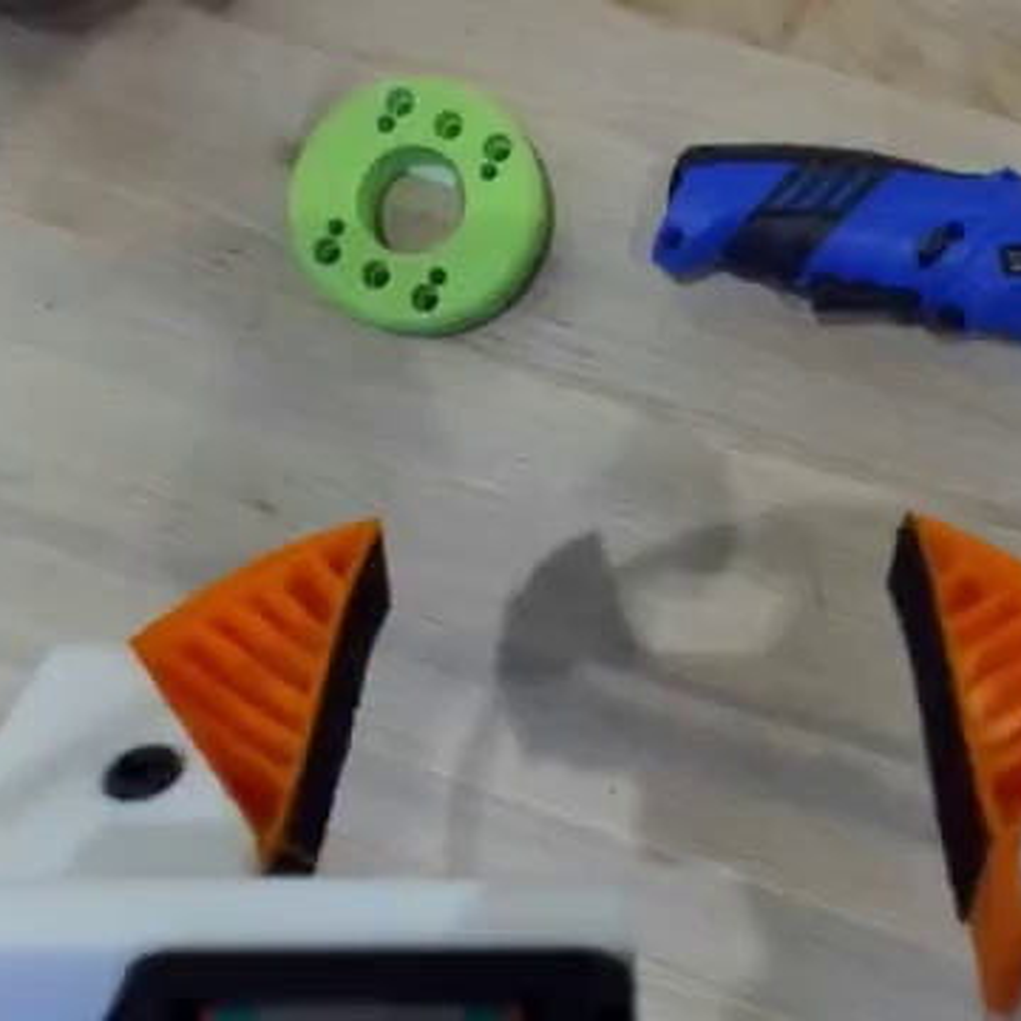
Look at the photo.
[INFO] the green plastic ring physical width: 89 mm
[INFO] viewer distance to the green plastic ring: 359 mm
